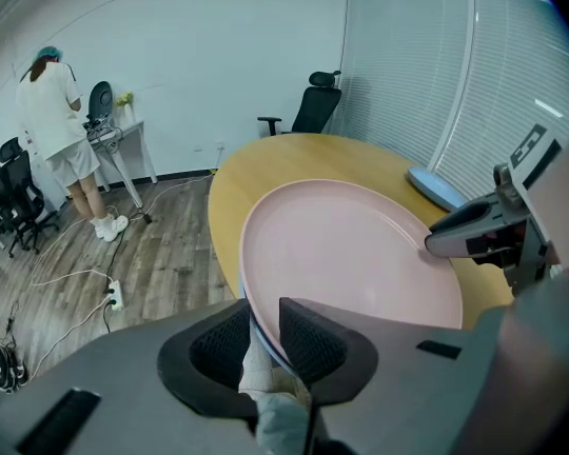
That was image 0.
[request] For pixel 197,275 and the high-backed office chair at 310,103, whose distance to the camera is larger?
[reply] The high-backed office chair at 310,103.
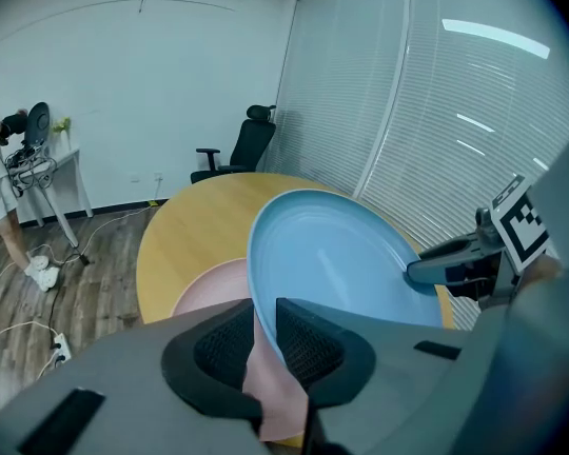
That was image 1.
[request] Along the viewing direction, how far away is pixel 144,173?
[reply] Approximately 1.265 m.
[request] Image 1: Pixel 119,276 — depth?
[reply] Approximately 0.789 m.
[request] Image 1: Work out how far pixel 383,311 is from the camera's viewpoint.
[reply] Approximately 0.150 m.
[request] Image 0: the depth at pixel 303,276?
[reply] Approximately 0.149 m.
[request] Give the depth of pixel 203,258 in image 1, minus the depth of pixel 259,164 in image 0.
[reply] -0.095 m.
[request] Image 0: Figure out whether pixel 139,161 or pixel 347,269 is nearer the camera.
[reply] Pixel 347,269.
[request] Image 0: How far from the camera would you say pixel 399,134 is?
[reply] Approximately 0.845 m.
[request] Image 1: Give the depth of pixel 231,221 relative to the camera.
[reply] Approximately 0.421 m.
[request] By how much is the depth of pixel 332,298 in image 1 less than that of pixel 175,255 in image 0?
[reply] 0.843 m.
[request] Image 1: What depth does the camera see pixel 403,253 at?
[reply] Approximately 0.188 m.
